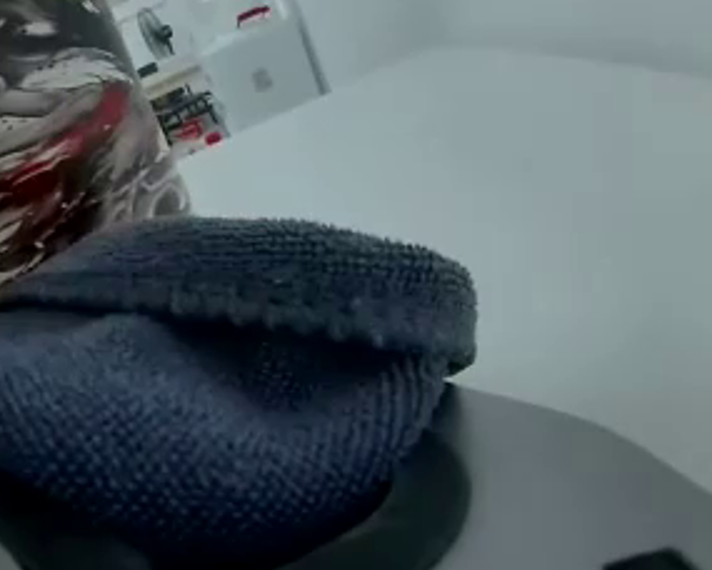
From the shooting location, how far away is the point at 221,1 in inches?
29.59

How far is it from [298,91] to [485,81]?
0.728 metres

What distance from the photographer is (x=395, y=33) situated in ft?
1.866

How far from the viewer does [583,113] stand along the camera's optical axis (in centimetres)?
26.9

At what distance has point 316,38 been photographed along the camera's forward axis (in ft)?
2.687

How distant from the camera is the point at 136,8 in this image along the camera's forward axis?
3.132m

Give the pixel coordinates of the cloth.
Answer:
[181,363]

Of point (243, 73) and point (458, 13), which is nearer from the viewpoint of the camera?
point (458, 13)

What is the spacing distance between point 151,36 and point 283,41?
3.333m

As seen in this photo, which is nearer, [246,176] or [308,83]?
[246,176]

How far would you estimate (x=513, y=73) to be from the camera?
0.341m

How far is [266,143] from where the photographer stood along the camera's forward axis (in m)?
0.374

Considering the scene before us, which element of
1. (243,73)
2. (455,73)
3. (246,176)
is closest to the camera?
(246,176)

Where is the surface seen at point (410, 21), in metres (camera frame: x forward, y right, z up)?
(0.520, 0.111, 0.409)

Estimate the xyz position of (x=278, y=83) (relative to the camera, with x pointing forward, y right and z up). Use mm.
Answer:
(896, -192, 531)

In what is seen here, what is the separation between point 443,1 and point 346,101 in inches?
9.06

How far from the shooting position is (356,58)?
2.381ft

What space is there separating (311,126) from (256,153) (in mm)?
68
